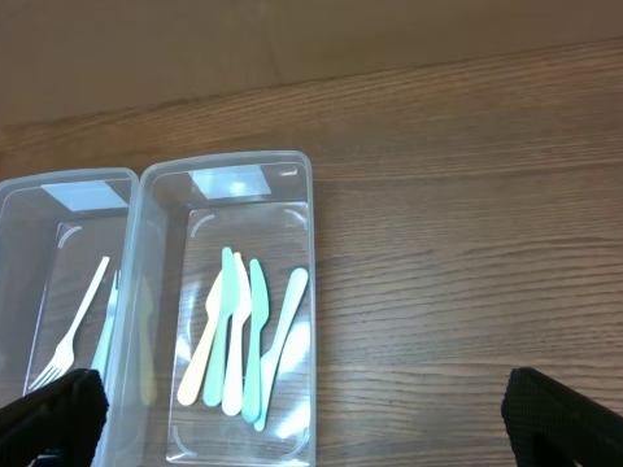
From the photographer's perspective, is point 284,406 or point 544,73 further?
point 544,73

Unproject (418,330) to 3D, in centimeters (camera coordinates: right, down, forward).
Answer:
(11.2, 10.2, 44.7)

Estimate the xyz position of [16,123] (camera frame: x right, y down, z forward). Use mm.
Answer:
(-460, -171, 636)

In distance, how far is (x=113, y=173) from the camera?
17.87 inches

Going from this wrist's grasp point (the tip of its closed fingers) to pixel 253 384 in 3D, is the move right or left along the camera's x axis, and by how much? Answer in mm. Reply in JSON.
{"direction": "left", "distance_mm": 58}

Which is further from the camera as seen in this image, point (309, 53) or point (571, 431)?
point (309, 53)

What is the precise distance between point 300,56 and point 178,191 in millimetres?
236

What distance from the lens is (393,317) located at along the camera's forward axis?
0.455 m

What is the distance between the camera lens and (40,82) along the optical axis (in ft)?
1.827

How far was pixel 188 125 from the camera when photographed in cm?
59.0

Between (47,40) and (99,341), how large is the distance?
14.48 inches

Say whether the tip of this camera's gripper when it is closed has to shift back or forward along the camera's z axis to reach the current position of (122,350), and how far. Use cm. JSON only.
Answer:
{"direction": "forward", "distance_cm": 28.8}

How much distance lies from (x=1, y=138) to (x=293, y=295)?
53.5 cm

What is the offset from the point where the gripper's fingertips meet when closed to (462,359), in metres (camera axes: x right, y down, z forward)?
(0.156, 0.094, 0.336)

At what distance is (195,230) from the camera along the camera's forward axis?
525 mm

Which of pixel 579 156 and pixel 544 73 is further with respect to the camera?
pixel 544 73

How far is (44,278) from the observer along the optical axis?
0.528m

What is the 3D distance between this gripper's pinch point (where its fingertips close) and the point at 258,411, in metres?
0.368

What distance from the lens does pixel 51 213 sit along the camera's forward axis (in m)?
0.526

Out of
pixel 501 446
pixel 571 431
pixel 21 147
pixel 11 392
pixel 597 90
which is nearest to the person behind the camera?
pixel 571 431

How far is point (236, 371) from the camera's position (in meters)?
0.449

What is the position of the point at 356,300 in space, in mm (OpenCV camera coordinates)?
(49, 74, 467)

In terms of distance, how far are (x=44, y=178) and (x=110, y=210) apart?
87 millimetres

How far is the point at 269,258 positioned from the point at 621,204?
0.394 meters

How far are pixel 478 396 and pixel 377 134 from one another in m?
0.322

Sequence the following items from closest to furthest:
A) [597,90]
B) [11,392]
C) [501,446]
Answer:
[501,446], [11,392], [597,90]

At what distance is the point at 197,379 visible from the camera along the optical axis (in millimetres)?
453
